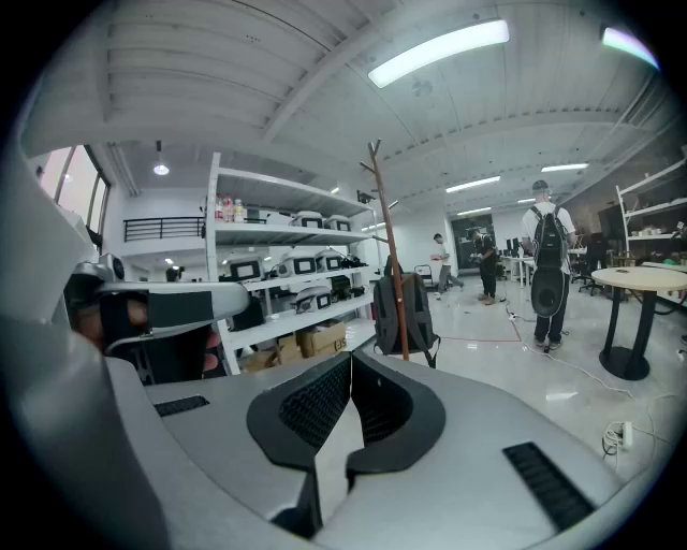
How far apart, point to point, are pixel (x=450, y=332) and pixel (x=411, y=329) in m?
Answer:
The actual distance between pixel (x=450, y=332) and pixel (x=411, y=329) is close to 1.57 meters.
what depth is the coat rack at (x=395, y=266) at
Answer in m.
Answer:
As far as I can tell, the coat rack at (x=395, y=266) is 0.75 meters from the camera.
How far is pixel (x=353, y=162) located from pixel (x=450, y=156) in m?
Answer:
A string stretched from pixel (x=353, y=162) to pixel (x=450, y=156) would measure 1.75 meters.
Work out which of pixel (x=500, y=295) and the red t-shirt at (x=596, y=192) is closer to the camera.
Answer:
I can't see the red t-shirt here.
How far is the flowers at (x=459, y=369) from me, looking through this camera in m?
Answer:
I can't find the flowers in this picture.
